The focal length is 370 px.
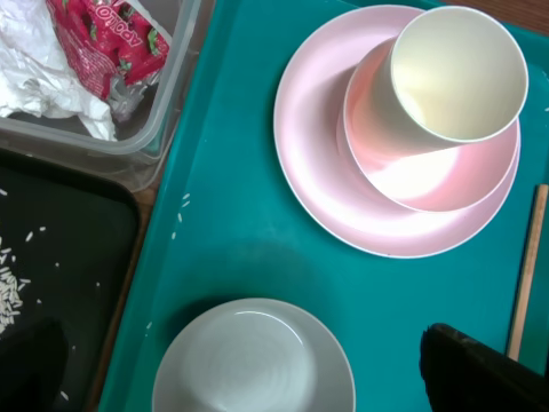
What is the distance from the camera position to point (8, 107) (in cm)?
22.1

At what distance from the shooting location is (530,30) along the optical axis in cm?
32.8

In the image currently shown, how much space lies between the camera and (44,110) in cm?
22.3

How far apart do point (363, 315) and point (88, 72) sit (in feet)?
0.808

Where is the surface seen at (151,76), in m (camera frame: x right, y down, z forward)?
(-0.069, -0.073, 0.204)

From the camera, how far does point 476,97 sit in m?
0.225

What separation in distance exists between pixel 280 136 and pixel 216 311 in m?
0.125

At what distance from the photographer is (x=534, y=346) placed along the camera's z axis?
28.9 cm

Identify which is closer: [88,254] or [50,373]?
[50,373]

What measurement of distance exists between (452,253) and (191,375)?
0.702 feet

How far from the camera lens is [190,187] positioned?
0.873ft

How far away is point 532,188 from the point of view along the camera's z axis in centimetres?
31.2

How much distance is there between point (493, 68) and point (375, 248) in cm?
13.0

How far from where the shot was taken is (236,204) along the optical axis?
0.889 feet

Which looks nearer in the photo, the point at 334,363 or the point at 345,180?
the point at 334,363

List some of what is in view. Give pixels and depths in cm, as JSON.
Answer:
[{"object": "crumpled napkin", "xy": [28, 85], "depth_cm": 20.6}, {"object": "white cup", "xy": [455, 74], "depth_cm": 23.2}, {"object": "red wrapper", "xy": [101, 46], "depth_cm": 20.6}, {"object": "pink bowl", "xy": [416, 172], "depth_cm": 28.9}, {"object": "white bowl", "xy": [254, 357], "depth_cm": 26.0}, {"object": "pink plate", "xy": [325, 182], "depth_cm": 27.0}]

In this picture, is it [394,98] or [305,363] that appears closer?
[394,98]

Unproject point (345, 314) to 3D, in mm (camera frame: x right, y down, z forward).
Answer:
(52, 80, 278)
